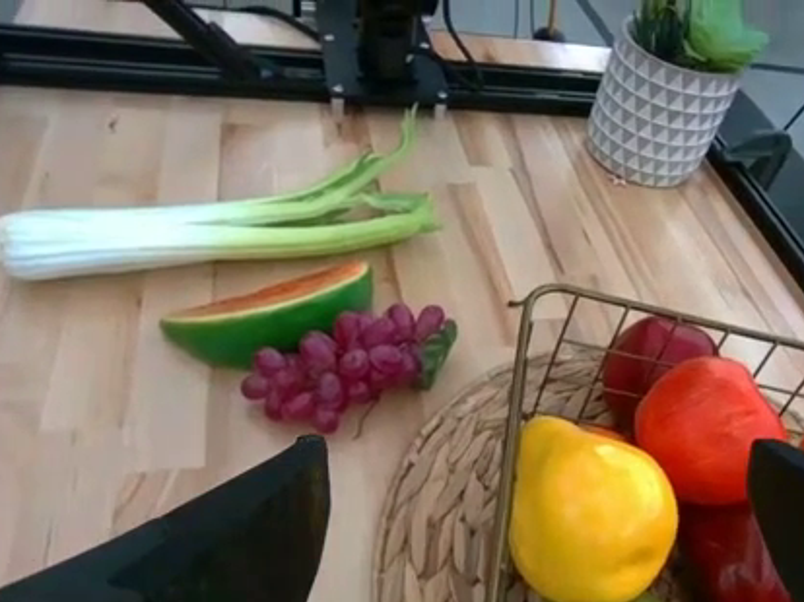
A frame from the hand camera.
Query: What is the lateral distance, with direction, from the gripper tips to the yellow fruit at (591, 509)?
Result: Lining my fingers up with the yellow fruit at (591, 509) takes a sideways move of 1.2 inches right.
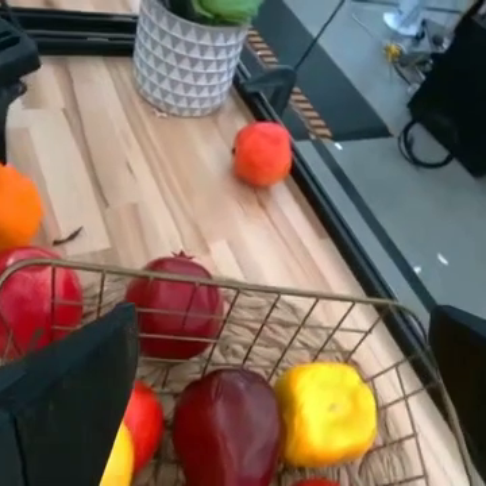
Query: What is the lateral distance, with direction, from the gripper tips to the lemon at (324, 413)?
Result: Lining my fingers up with the lemon at (324, 413) takes a sideways move of 1.6 inches right.
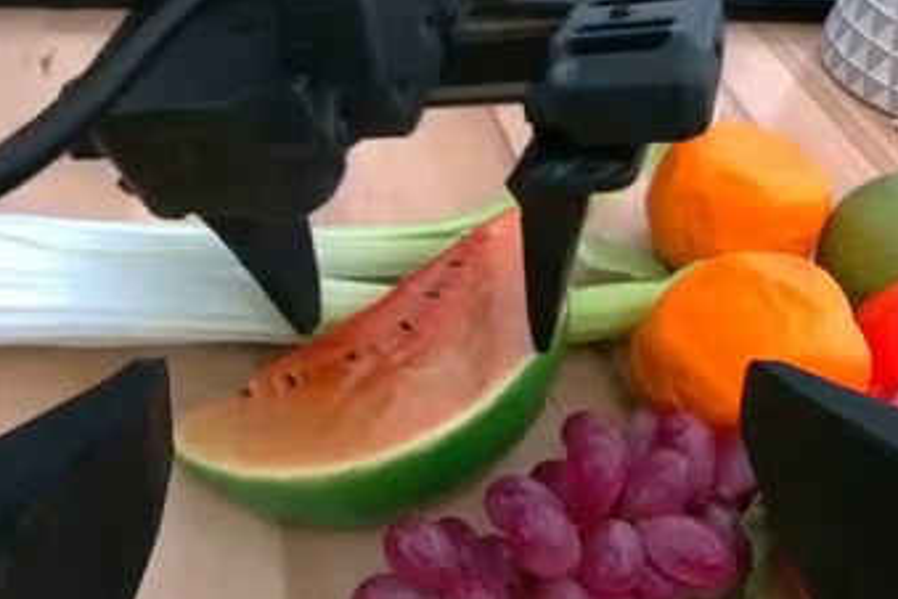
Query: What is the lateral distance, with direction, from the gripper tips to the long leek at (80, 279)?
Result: Lining my fingers up with the long leek at (80, 279) takes a sideways move of 4.5 inches left.
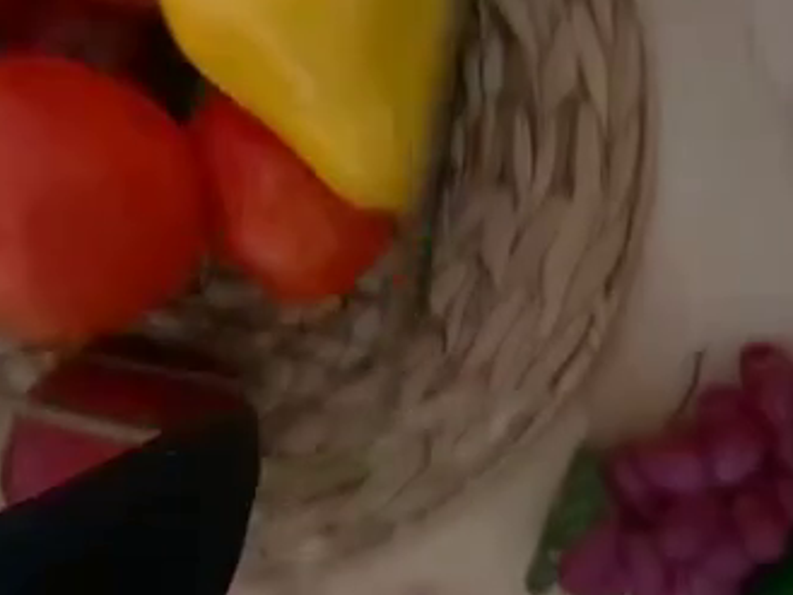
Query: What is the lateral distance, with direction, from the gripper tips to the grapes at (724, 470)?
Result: Lining my fingers up with the grapes at (724, 470) takes a sideways move of 2.7 inches right.
